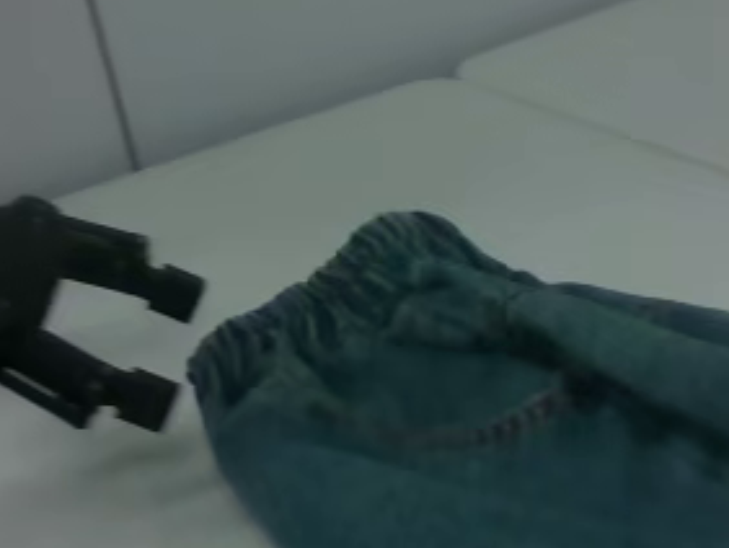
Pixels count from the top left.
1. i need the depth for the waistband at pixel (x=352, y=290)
approximately 596 mm
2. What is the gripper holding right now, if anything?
Nothing; its jaws are open and empty
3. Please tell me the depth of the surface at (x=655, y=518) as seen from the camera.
approximately 460 mm
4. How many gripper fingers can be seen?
Two
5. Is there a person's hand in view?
No
